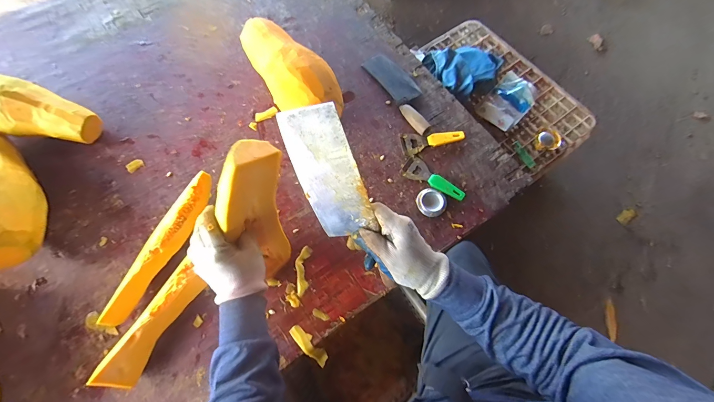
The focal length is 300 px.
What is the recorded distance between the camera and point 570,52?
1.061 meters

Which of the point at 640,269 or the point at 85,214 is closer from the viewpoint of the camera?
the point at 85,214

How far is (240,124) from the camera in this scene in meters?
0.718

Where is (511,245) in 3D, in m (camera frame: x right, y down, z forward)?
(0.476, 0.138, 0.931)

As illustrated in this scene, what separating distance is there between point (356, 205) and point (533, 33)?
1.163m

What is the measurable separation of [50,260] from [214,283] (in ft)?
1.525

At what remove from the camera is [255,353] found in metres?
0.378

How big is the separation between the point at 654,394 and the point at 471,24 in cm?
91.0

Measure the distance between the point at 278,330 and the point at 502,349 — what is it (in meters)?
0.393

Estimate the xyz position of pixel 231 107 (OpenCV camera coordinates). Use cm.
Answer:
(-30.4, -22.6, 73.1)

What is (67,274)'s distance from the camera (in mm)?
600

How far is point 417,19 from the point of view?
1181mm

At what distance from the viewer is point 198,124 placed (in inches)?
28.14

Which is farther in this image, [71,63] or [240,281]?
[71,63]

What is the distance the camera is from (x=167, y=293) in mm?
557

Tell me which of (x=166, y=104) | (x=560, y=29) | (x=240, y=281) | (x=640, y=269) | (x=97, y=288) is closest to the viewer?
(x=240, y=281)

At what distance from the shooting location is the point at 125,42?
0.769 meters

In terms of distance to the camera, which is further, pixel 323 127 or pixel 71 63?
pixel 71 63

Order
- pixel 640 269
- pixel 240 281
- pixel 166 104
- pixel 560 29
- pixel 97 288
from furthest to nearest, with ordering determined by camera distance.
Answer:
1. pixel 560 29
2. pixel 640 269
3. pixel 166 104
4. pixel 97 288
5. pixel 240 281

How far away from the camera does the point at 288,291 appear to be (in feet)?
1.979

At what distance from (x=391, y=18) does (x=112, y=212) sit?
3.715 ft

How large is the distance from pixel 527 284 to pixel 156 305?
3.107 feet

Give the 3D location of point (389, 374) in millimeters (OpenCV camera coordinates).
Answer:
(81, 430, 750)
